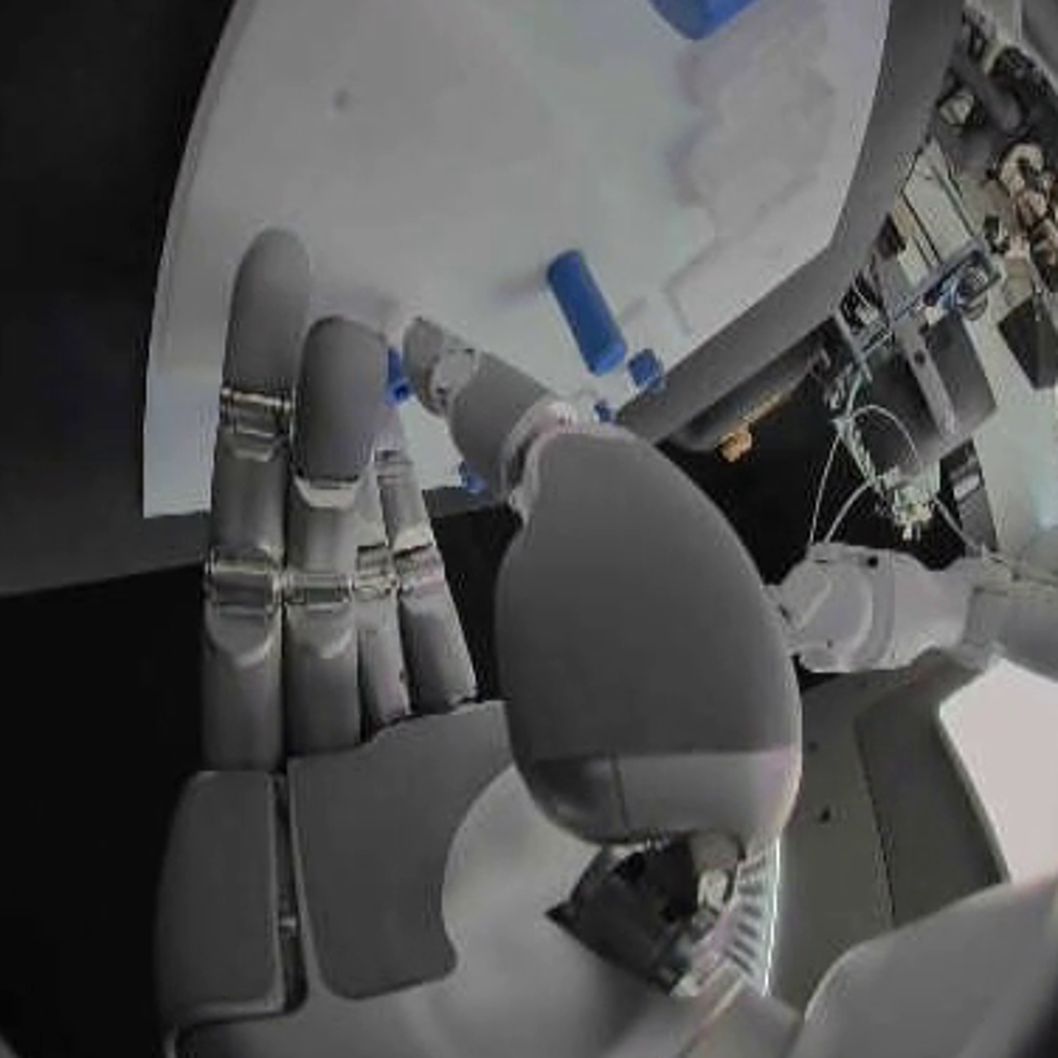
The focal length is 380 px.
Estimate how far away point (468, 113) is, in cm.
7.9
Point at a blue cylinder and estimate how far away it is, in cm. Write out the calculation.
Pixel: (572, 279)
Edge pixels: (558, 257), (613, 368)
Span in pixels = √((613 − 558)² + (368 − 257)²) = 124 px
Actual span ≈ 4.0 cm
Distance from the camera = focal length × actual span ÷ span in pixels = 380 × 4.0 ÷ 124 = 12.3 cm
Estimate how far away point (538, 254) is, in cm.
13.5
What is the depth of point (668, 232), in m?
0.15
